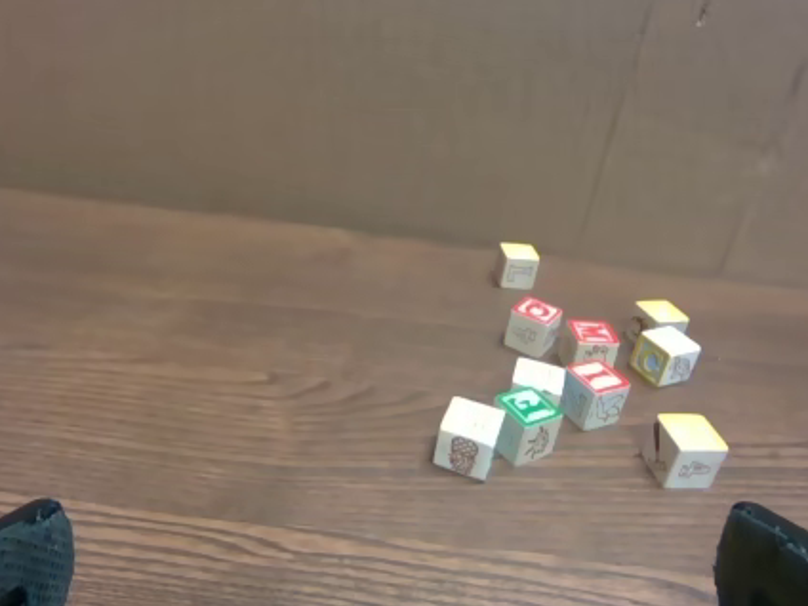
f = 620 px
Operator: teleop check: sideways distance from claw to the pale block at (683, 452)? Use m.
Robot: right: 0.162
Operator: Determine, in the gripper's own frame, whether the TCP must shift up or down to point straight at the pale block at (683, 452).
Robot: down
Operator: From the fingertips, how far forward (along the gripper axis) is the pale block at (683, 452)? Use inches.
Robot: 7.8
